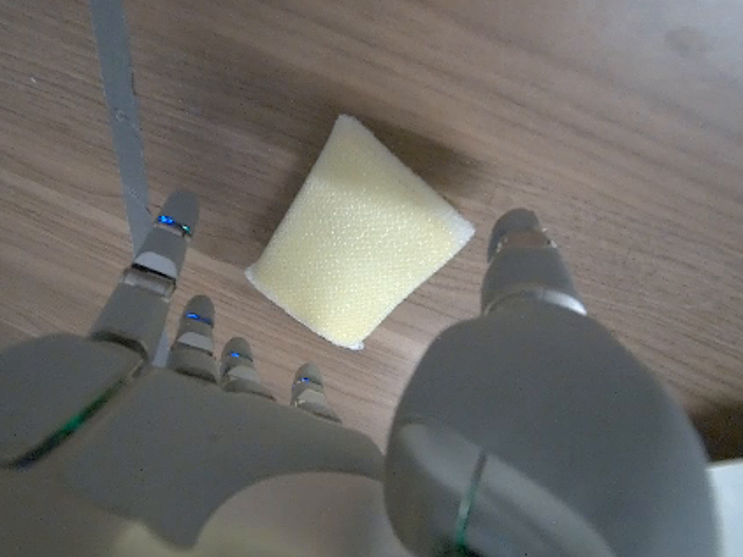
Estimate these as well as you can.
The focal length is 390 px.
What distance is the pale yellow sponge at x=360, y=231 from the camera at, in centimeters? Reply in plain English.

The camera is separated from the pale yellow sponge at x=360, y=231 by 17.7 centimeters.

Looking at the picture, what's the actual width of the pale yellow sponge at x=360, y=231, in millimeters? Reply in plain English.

The pale yellow sponge at x=360, y=231 has a width of 69 millimeters.

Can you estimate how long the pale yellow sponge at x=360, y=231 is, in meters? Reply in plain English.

Physically, the pale yellow sponge at x=360, y=231 is about 0.097 meters in length.

